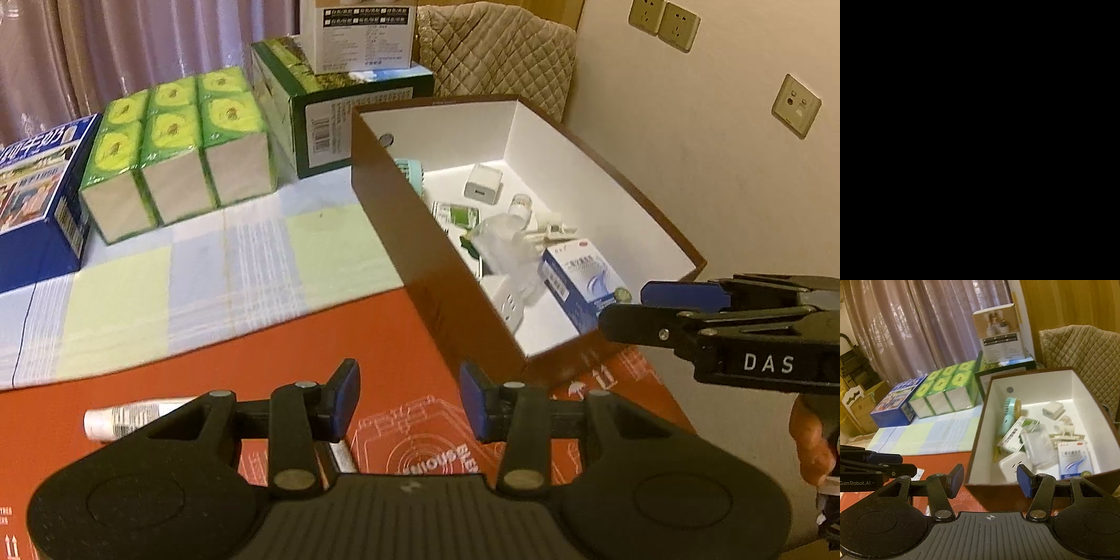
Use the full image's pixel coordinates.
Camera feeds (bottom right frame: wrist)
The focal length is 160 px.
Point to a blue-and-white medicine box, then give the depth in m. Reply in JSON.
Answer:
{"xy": [1074, 461], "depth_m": 0.256}

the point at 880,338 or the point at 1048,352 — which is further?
the point at 880,338

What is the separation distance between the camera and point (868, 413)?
1.20 m

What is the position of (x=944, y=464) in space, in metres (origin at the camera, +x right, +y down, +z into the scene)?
(-0.095, 0.116, 0.414)

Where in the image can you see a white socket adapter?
[1012, 465]

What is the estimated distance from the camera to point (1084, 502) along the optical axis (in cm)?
5.3

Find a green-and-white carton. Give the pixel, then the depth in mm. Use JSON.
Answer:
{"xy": [1018, 433], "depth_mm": 373}

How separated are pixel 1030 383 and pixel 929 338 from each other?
131.1 cm

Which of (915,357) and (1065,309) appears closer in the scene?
(1065,309)

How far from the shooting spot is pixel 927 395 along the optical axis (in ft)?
1.83

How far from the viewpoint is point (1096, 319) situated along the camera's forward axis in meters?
0.47

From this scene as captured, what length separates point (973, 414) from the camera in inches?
21.40

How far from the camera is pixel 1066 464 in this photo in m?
0.26

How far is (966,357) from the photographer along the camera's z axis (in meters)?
1.56

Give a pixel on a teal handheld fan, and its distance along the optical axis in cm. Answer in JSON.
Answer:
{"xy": [1010, 413], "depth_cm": 42.3}

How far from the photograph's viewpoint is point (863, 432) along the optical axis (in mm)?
1337

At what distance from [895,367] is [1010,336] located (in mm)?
1696

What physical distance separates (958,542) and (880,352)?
2.13 m

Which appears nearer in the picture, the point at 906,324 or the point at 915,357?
the point at 906,324

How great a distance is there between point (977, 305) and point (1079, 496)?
5.043 feet

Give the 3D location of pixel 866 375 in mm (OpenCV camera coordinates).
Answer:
(-1484, -600, 1669)
